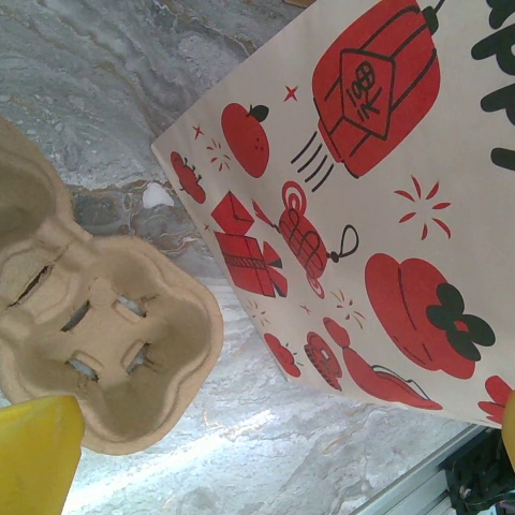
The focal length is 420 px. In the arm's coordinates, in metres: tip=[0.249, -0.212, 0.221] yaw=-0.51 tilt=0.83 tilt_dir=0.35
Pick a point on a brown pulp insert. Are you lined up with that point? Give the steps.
Brown pulp insert: pixel (87, 317)
Where the gripper would land if lowered vertically: (102, 355)
Offset right in the image ≈ -0.010 m
Offset up in the image ≈ 0.023 m
Image right, in the arm's axes = (cos(yaw), sin(yaw)) = (cos(-0.51), sin(-0.51)) = (0.873, -0.488)
Image up, in the arm's axes = (-sin(yaw), cos(yaw)) = (0.488, 0.873)
Move = offset right × image right + offset up × image up = -0.010 × (0.873, -0.488) + 0.023 × (0.488, 0.873) = (0.002, 0.025) m
Target = tip + move = (0.249, -0.212) + (0.002, 0.025) = (0.251, -0.187) m
Distance to move = √(0.002² + 0.025²) = 0.025 m
Lined up (within 0.02 m)? 0.025 ≥ 0.02, so no
